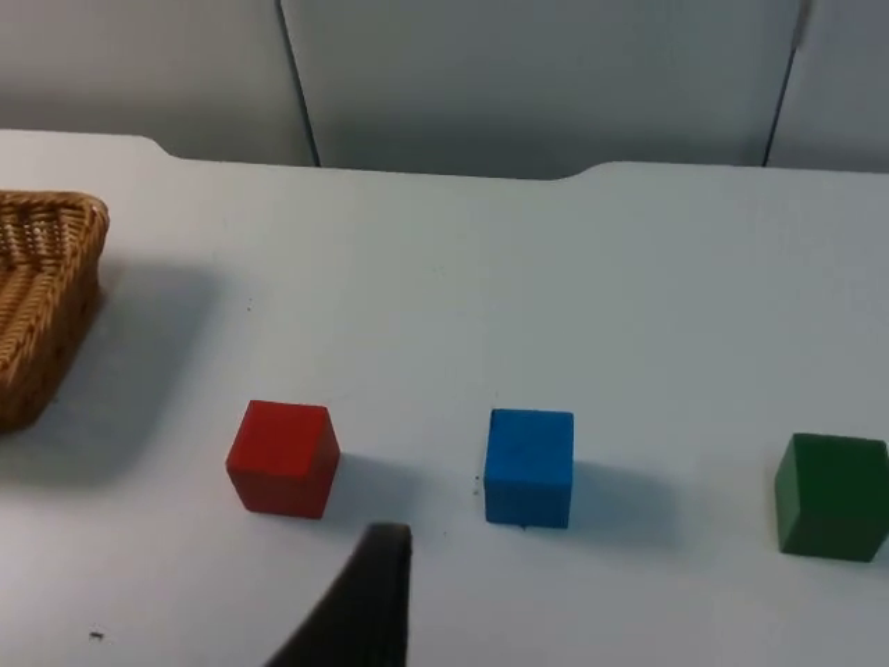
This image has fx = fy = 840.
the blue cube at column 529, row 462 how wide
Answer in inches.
1.9 in
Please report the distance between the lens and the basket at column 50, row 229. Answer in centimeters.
64.8 cm
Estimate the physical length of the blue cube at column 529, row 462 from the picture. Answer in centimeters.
6.9 cm
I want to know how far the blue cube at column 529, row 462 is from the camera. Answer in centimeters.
47.5 cm
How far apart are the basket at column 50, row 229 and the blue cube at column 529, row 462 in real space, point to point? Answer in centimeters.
41.7 cm
